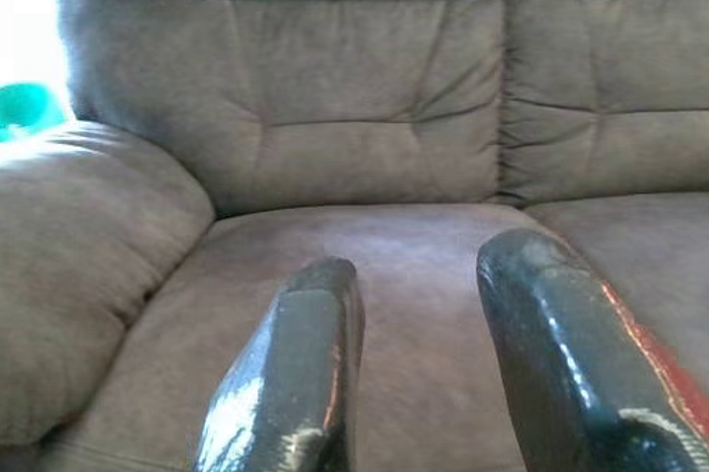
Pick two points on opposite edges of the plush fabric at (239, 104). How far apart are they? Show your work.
Real size ≈ 63.0 cm
Opposite edges: (74, 103), (496, 107)
Size in the image = √((496 − 74)² + (107 − 103)²) = 422 px
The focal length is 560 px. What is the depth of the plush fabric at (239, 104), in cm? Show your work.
Distance = focal length × real size ÷ size in the image = 560 × 63.0 ÷ 422 = 83.6 cm
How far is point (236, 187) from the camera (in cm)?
81.0
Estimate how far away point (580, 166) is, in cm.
85.6
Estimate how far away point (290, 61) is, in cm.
80.0
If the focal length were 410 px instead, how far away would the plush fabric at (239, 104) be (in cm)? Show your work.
Distance = focal length × real size ÷ size in the image = 410 × 63.0 ÷ 422 = 61.2 cm
